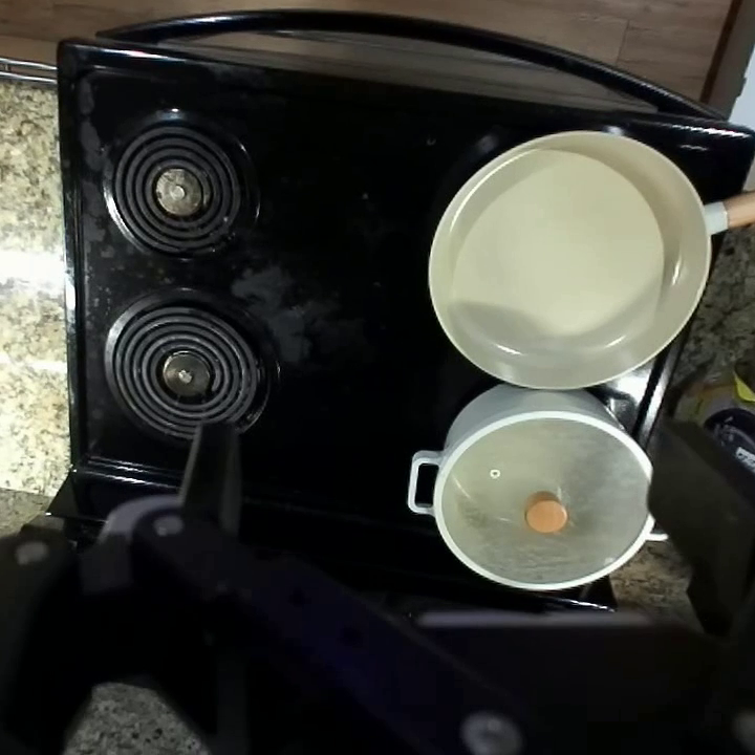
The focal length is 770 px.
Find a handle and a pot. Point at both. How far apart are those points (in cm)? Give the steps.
Handle: pixel (425, 459), depth: about 89.9 cm
Pot: pixel (537, 507), depth: about 86.1 cm
Difference across the image: about 12.9 cm
Depth difference = 89.9 - 86.1 = 3.8 cm
Distance = sqrt(difference across the image^2 + depth difference^2) = sqrt(12.9^2 + 3.8^2) = 13.4 cm
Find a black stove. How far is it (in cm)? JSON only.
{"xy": [276, 145], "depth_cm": 85.3}
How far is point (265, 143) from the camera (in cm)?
85.3
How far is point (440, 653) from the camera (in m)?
0.08
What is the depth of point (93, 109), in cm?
85.9
